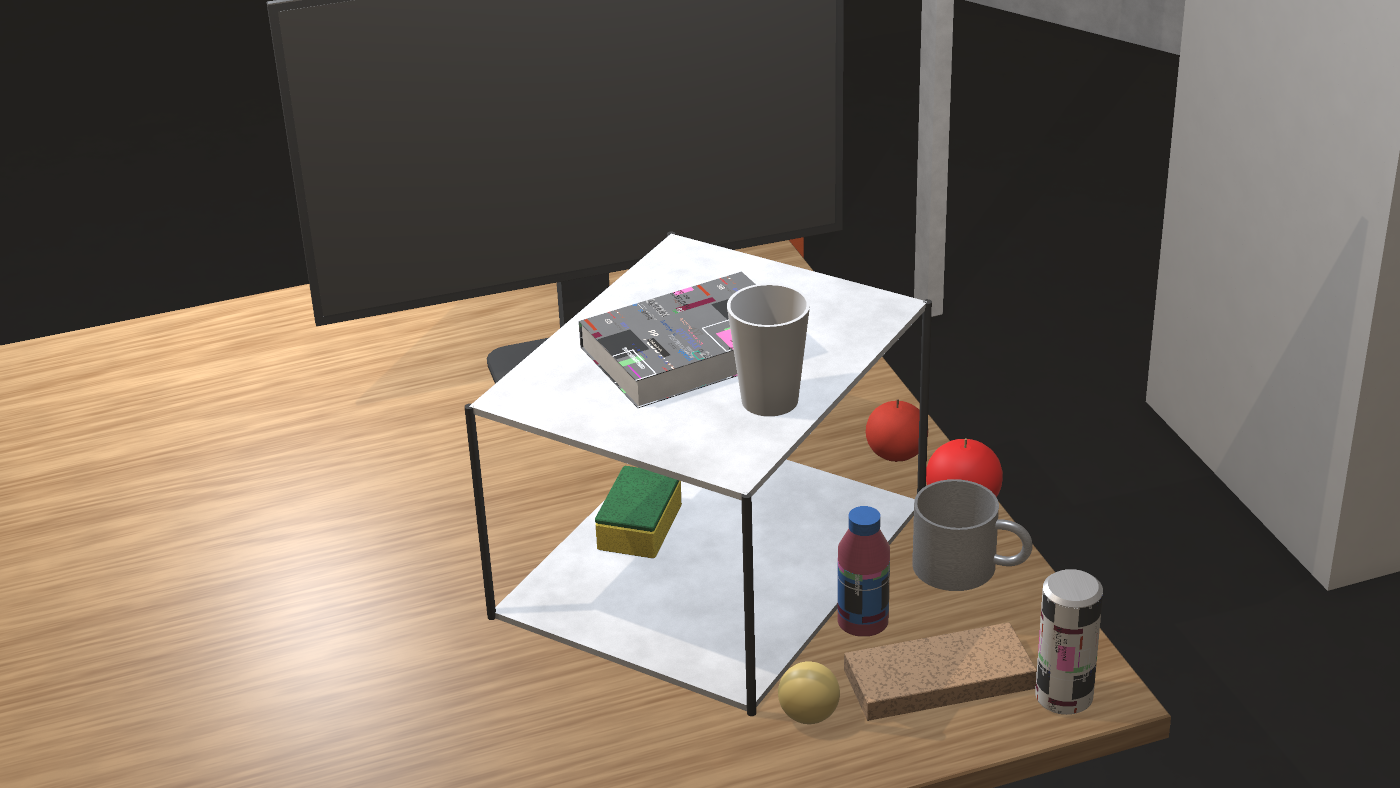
The ball @ (809, 692) — depth? [metres]
Answer:
1.97 m
What's the distance to the sponge @ (637, 513) from the camera position? [metres]
Answer:
2.20 m
Compute the depth of the surface at (56, 571) in camera coordinates. [metres]
Answer:
2.23 m
The bottle @ (863, 575) closer than 0.9 m to the lens? (yes/no)
Answer:
no
Is the can @ (1068, 641) in front of the surface at (703, 513), as seen from the camera? (yes/no)
Answer:
yes
Depth reading at the surface at (818, 707)? [metres]
Answer:
1.98 m
Measure how far the ball @ (809, 692) and the can @ (1068, 641) are from each other. [metres]
Answer:
0.24 m
